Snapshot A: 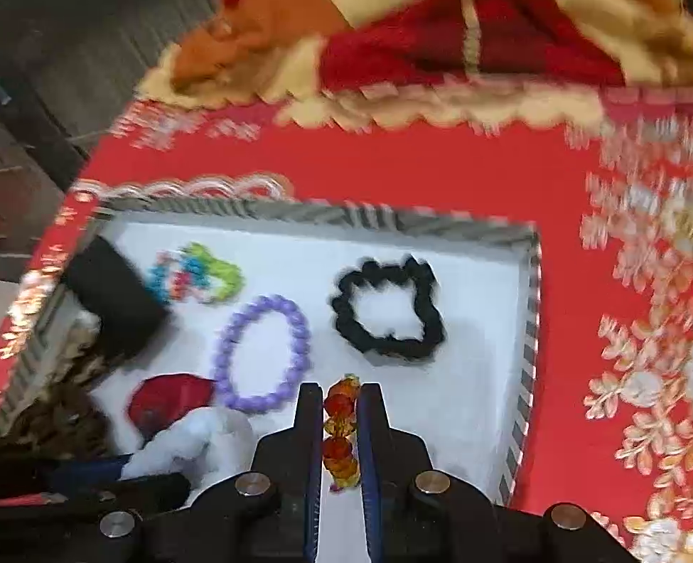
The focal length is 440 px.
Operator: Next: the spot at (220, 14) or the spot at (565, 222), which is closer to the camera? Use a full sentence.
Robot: In the comparison between the spot at (220, 14) and the spot at (565, 222), the closer to the camera is the spot at (565, 222).
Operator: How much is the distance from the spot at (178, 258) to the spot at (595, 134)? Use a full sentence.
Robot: Taking depth into account, the spot at (178, 258) and the spot at (595, 134) are 13.1 inches apart.
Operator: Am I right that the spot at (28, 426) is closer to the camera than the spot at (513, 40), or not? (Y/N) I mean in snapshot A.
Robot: Y
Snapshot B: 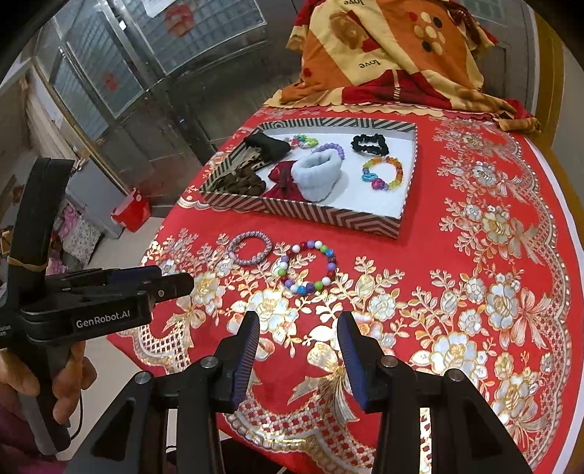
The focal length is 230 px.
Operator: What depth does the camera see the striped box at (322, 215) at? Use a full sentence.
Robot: The range from the camera to the striped box at (322, 215) is 11.0 inches.
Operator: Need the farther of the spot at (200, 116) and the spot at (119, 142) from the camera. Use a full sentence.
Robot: In this photo, of the spot at (200, 116) and the spot at (119, 142), the more distant one is the spot at (119, 142).
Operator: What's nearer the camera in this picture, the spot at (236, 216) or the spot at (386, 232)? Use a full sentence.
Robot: Between the spot at (236, 216) and the spot at (386, 232), the one closer to the camera is the spot at (386, 232).
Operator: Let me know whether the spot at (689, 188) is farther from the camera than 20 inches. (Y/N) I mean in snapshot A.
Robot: N
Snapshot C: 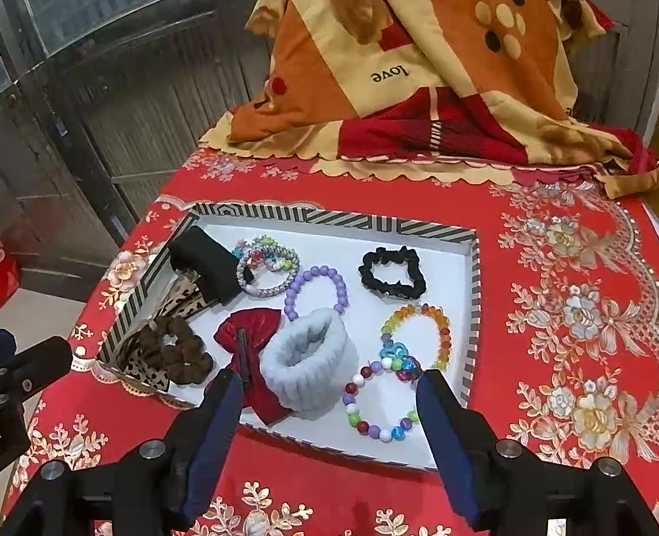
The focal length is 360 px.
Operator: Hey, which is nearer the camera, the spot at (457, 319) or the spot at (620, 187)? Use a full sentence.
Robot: Comparing how far the spot at (457, 319) and the spot at (620, 187) are from the camera, the nearer is the spot at (457, 319).
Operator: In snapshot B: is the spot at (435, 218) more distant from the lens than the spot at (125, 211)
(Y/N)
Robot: N
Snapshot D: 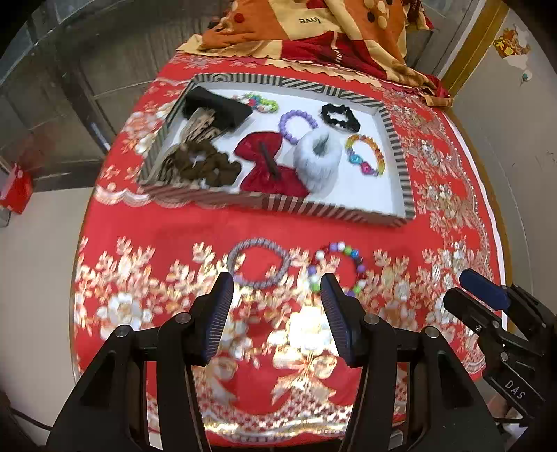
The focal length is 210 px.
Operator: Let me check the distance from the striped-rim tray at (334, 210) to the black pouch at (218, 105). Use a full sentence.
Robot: The vector from the striped-rim tray at (334, 210) to the black pouch at (218, 105) has a length of 8.0 inches.
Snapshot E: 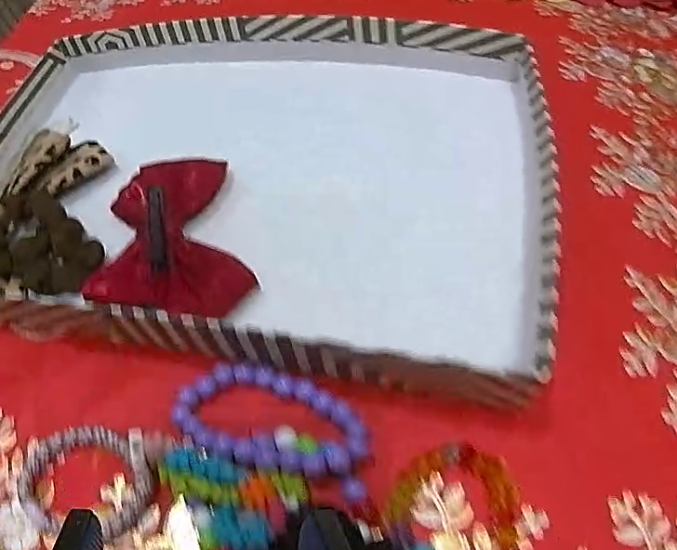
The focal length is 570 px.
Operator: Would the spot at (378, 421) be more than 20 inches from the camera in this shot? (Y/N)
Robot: N
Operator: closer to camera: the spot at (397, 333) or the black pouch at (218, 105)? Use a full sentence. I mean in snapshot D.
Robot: In the depth comparison of the spot at (397, 333) and the black pouch at (218, 105), the closer one is the spot at (397, 333).
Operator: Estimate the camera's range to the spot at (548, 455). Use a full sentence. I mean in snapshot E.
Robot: Seen from the camera, the spot at (548, 455) lies at a depth of 8.7 inches.
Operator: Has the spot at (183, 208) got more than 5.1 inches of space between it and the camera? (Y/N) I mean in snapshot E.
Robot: Y
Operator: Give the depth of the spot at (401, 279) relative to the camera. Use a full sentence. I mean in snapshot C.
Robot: The range from the camera to the spot at (401, 279) is 13.9 inches.
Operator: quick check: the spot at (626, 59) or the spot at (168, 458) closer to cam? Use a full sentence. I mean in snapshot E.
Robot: Of the spot at (626, 59) and the spot at (168, 458), the lower depth value goes to the spot at (168, 458).
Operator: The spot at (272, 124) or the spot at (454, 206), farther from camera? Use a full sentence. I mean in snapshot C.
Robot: Between the spot at (454, 206) and the spot at (272, 124), the one that lies farther from the camera is the spot at (272, 124).
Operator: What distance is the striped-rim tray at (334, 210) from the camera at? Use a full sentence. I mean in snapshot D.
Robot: The striped-rim tray at (334, 210) is at a depth of 8.7 inches.
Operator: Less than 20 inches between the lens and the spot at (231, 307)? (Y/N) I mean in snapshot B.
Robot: Y
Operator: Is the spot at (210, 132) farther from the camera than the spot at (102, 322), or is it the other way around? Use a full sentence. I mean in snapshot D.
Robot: Between the spot at (210, 132) and the spot at (102, 322), the one lying at greater depth is the spot at (210, 132).
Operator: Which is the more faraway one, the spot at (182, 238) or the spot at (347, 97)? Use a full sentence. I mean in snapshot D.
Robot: Of the spot at (182, 238) and the spot at (347, 97), the more remote from the camera is the spot at (347, 97).
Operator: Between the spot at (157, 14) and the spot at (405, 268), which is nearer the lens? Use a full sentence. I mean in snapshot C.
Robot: Of the spot at (405, 268) and the spot at (157, 14), the camera is closer to the spot at (405, 268).
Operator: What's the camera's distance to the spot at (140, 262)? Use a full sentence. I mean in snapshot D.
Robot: The camera sees the spot at (140, 262) at a depth of 8.1 inches.
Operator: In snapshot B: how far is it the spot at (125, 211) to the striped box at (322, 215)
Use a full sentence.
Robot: The spot at (125, 211) and the striped box at (322, 215) are 98.0 inches apart.
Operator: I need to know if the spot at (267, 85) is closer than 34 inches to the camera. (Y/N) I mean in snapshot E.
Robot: Y
